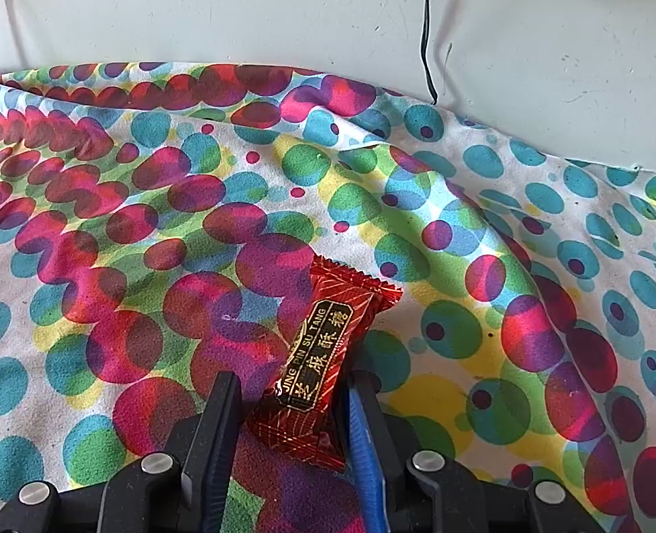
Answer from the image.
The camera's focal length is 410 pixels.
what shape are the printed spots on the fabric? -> round, overlapping circles
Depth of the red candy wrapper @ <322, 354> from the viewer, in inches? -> 4.6 in
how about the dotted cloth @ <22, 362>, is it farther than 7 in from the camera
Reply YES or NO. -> NO
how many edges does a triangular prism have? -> A triangular prism has 9 edges.
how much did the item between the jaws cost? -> Can't tell the price from the photo.
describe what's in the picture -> A black gripper is positioned around a small shiny red packet with gold lettering on a black label, lying on a colorful dotted cloth against a white surface.
